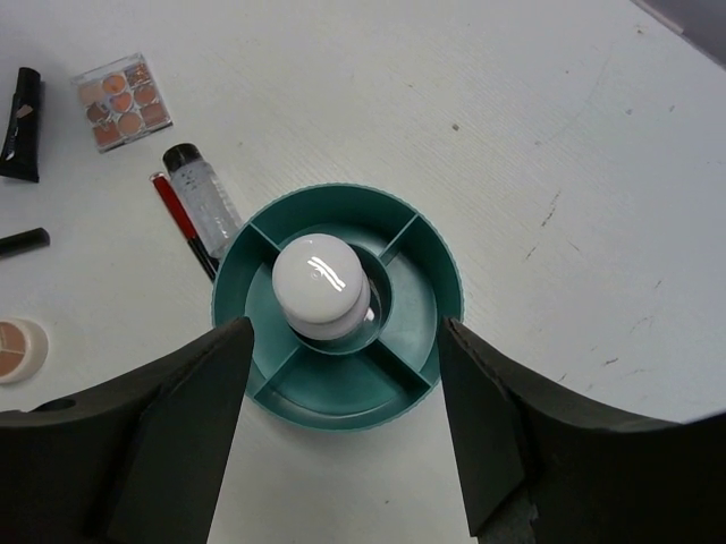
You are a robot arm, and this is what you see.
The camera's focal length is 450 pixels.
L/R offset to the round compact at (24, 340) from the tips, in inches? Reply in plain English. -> Probably 9.7in to the left.
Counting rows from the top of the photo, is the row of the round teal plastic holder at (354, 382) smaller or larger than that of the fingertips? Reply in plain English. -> The row number is larger for the round teal plastic holder at (354, 382).
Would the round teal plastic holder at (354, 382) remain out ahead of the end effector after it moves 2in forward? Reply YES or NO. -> YES.
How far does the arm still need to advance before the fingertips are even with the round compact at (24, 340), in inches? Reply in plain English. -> 3.5in from the fingertips.
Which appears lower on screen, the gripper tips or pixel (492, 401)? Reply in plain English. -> Pixel (492, 401) is lower in the image.
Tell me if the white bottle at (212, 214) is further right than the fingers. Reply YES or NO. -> NO.
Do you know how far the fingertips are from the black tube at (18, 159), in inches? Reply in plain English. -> Something like 14.3in.
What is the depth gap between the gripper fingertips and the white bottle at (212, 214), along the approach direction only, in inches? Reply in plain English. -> 6.6in from the fingertips.
